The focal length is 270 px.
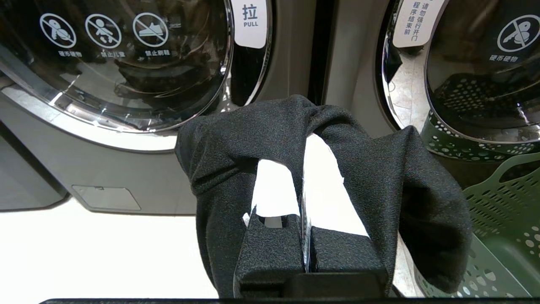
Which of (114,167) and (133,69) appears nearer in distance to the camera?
(133,69)

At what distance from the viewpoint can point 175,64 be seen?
1.592 feet

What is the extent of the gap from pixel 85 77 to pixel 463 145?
731mm

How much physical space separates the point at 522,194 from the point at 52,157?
43.16 inches

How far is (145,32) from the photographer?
1.455 ft

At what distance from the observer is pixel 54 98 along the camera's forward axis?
0.519 metres

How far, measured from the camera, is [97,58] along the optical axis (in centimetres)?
47.2

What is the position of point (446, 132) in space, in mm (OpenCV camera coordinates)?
(337, -37, 531)

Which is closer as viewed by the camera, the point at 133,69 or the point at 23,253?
the point at 133,69

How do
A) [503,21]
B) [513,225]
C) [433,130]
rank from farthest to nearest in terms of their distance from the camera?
1. [513,225]
2. [433,130]
3. [503,21]

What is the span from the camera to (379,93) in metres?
0.489

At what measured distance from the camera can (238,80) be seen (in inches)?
19.54

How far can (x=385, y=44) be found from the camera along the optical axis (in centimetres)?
42.7

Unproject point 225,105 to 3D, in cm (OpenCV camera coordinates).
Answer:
(-8.9, -8.9, 53.2)

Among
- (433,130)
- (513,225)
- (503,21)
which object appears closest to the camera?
(503,21)

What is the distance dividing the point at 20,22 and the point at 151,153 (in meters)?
0.307

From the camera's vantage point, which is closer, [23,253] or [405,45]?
[405,45]

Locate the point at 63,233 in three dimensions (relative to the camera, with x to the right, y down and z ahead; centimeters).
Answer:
(-60.9, 23.9, 80.3)

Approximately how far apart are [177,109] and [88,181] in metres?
0.373

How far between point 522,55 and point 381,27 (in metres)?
0.232

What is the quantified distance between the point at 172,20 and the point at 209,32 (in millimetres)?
59

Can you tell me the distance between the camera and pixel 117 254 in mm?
760

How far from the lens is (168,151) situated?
2.024ft
